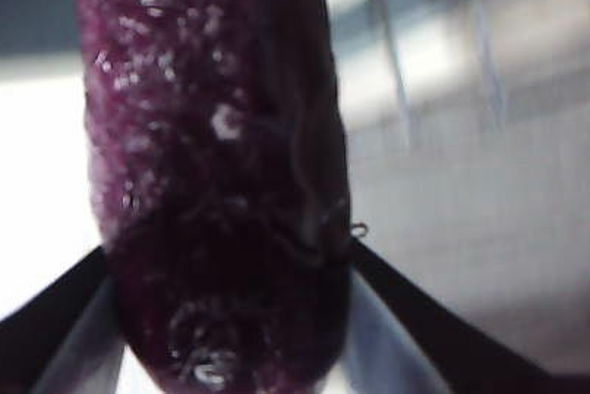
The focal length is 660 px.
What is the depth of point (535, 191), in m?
0.213
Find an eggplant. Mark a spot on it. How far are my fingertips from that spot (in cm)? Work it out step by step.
Where the fingertips would meet: pixel (235, 246), depth ≈ 13.4 cm
Eggplant: pixel (202, 94), depth ≈ 9.3 cm
Forward = object depth - fingertip depth = 9.3 - 13.4 = -4.1 cm
Right of the fingertips ≈ -0.5 cm
Down from the fingertips ≈ -2.9 cm
Straight-line distance = √(forward² + right² + down²) = √((-4.1)² + (-0.5)² + (-2.9)²) = 5.0 cm
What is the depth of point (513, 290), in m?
0.224
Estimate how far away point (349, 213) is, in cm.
11.0
